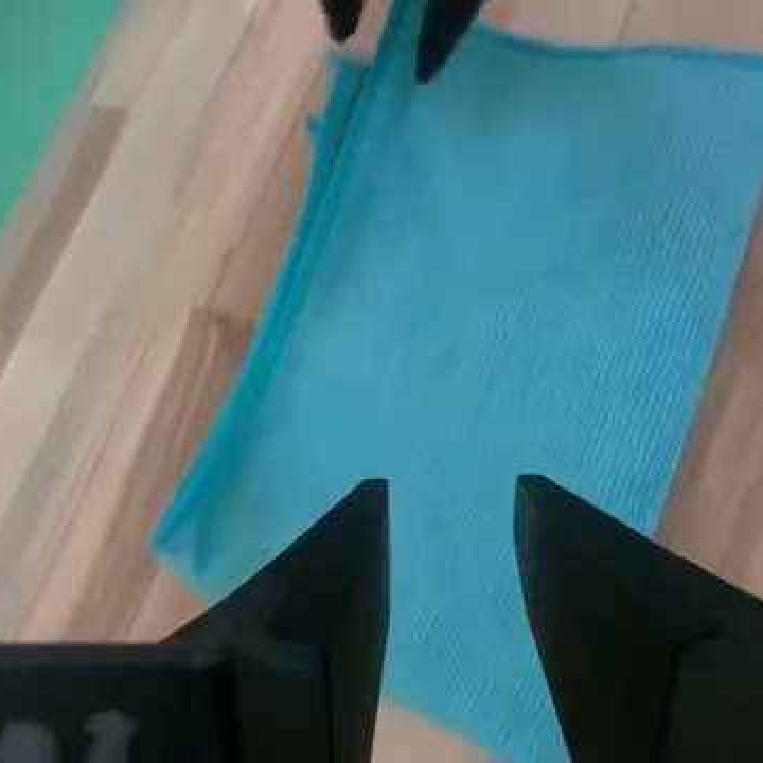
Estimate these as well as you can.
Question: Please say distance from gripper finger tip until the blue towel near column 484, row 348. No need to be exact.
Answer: 12 centimeters

